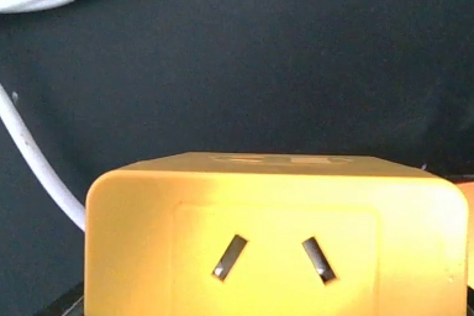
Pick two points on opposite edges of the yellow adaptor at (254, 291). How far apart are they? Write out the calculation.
True span: about 5.6 cm
Edge pixels: (86, 289), (466, 294)
Apparent span = sqrt((466 - 86)^2 + (294 - 289)^2) = 380 px
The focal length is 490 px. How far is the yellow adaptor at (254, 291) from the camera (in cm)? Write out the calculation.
Distance from the camera = focal length * true span / apparent span = 490 * 5.6 / 380 = 7.2 cm
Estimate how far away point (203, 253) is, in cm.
7.1
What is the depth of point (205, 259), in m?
0.07
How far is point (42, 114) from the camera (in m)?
0.23
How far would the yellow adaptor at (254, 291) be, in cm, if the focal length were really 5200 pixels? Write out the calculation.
Distance from the camera = focal length * true span / apparent span = 5200 * 5.6 / 380 = 76.6 cm
